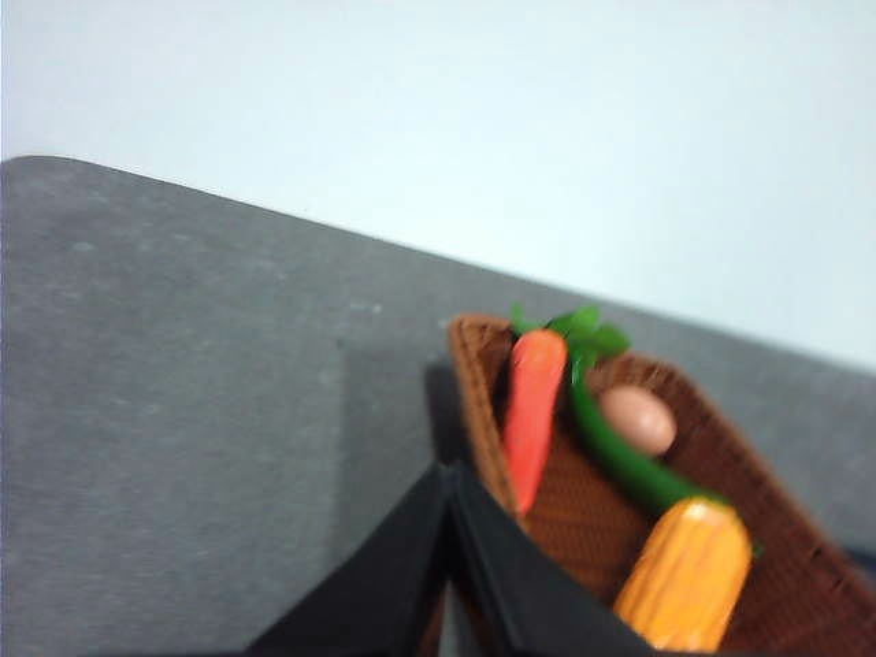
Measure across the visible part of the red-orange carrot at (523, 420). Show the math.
Physical size ~ 3.0 cm
Edges: (505, 417), (551, 426)
Size in the image = sqrt((551 - 505)**2 + (426 - 417)**2) = 47 px
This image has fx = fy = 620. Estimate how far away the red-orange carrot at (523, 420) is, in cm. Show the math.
Distance from the camera = focal length * physical size / size in the image = 620 * 3.0 / 47 = 39.6 cm
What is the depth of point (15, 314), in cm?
39.8
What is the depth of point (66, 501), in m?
0.284
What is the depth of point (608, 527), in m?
0.369
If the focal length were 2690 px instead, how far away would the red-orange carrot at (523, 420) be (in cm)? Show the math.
Distance from the camera = focal length * physical size / size in the image = 2690 * 3.0 / 47 = 171.7 cm
